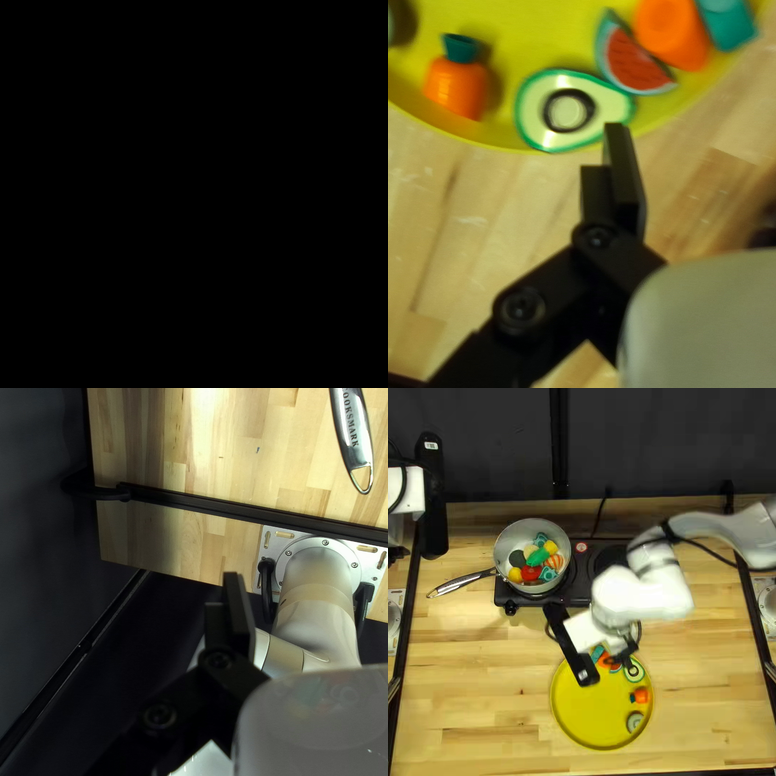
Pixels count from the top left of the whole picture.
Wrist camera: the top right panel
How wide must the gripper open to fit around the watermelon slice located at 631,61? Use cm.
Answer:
~2.5 cm.
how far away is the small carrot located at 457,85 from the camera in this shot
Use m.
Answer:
~0.257 m.
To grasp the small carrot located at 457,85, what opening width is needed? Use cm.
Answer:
~3.2 cm.
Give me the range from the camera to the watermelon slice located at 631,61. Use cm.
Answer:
~25.7 cm.
